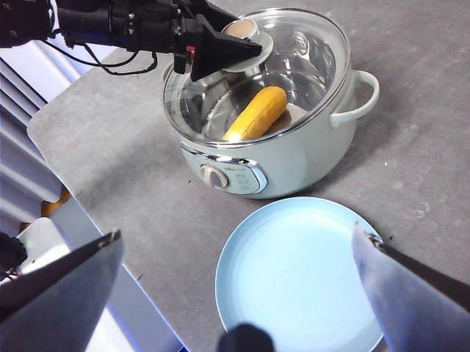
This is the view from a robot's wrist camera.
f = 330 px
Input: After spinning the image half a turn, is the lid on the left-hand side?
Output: Yes
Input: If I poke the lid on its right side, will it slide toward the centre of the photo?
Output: Yes
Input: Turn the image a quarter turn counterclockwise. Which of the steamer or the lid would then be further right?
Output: The steamer
